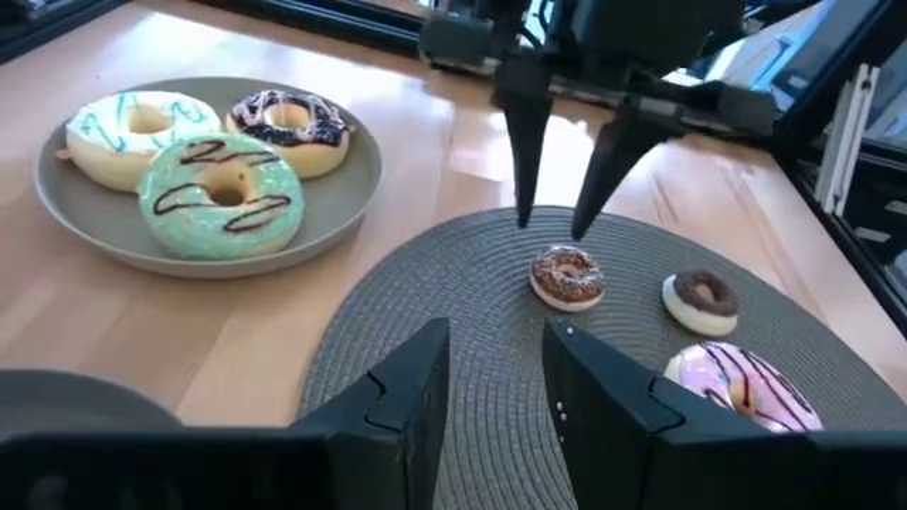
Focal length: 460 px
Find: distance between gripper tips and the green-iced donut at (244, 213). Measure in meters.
approx 0.188 meters

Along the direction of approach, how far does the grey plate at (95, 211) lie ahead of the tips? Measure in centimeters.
About 15.0 centimeters.

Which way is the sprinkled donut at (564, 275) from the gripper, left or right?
Right, judging by the image.

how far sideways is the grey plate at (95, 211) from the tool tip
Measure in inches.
That's 8.4 inches left.

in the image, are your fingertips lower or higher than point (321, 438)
In the image, the fingertips appear higher than point (321, 438).

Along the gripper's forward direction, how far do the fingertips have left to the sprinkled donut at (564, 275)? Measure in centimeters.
16.5 centimeters forward.

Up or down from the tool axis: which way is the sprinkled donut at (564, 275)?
The gripper should go down.

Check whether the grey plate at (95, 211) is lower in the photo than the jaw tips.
No.

